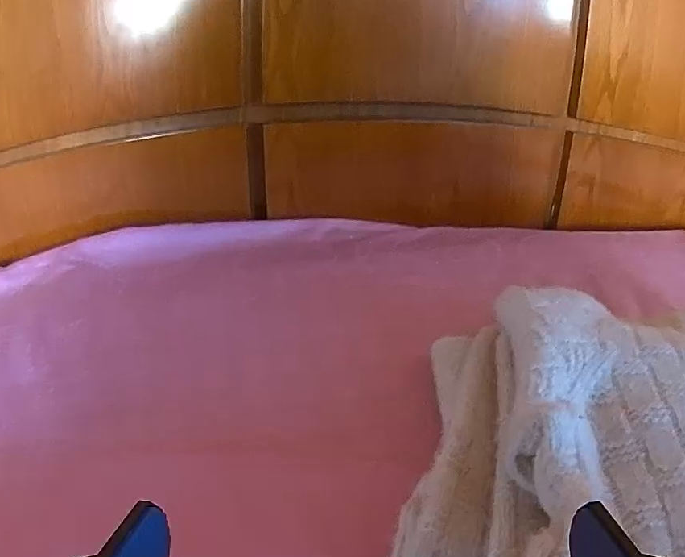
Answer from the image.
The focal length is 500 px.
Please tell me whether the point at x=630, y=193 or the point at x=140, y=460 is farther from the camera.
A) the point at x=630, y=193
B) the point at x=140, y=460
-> A)
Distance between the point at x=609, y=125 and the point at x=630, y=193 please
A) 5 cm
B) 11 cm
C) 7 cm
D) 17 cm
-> B)
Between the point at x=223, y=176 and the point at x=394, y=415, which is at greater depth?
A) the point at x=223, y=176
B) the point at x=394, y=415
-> A)
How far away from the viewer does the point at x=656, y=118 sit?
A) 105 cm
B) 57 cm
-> B)
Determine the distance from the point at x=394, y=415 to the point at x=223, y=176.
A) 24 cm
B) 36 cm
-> B)
